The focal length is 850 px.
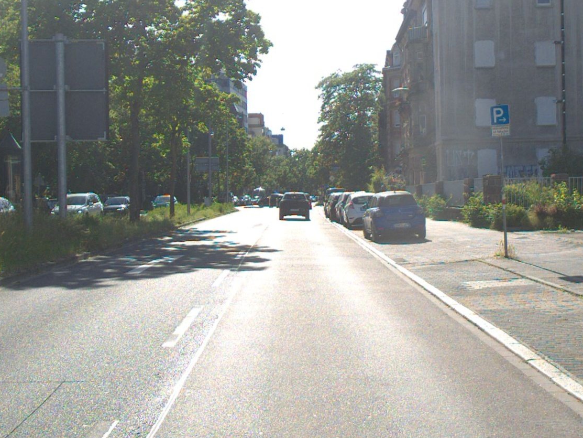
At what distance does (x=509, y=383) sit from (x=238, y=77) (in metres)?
25.1

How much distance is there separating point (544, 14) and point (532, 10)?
80cm

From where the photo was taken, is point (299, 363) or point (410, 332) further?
point (410, 332)

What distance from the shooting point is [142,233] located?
27922mm

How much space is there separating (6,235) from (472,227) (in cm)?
1891

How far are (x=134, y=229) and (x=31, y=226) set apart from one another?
8718mm

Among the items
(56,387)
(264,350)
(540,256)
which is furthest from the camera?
(540,256)

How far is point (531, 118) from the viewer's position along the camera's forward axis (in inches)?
2142

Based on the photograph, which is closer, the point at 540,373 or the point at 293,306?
the point at 540,373

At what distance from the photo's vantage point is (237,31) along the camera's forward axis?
95.7 ft

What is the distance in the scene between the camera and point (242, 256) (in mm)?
20221

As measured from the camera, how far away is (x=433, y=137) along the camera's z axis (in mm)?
59835

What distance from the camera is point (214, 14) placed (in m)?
29.7

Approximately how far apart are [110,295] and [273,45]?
22.6 metres

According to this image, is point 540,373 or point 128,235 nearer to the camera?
point 540,373

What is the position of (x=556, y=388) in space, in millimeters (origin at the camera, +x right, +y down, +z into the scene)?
(2166, 1321, 6907)

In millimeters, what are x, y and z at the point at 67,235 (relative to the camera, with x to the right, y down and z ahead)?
(-5166, 355, 19733)

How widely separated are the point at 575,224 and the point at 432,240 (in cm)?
590

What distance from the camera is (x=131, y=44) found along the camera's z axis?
29782 millimetres

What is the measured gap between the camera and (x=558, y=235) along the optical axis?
2394 cm

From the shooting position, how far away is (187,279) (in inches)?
583

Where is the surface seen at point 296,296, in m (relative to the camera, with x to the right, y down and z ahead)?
(0.07, 1.10, 12.70)

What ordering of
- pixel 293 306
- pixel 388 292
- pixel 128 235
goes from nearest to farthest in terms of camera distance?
1. pixel 293 306
2. pixel 388 292
3. pixel 128 235
